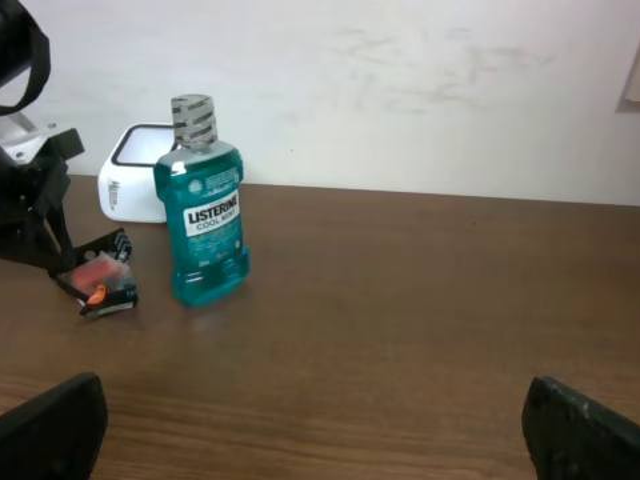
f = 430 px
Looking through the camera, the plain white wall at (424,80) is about 55cm away.
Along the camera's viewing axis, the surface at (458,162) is 60cm out.
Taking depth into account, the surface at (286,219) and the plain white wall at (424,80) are 25cm apart.
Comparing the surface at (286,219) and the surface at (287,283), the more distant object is the surface at (286,219).
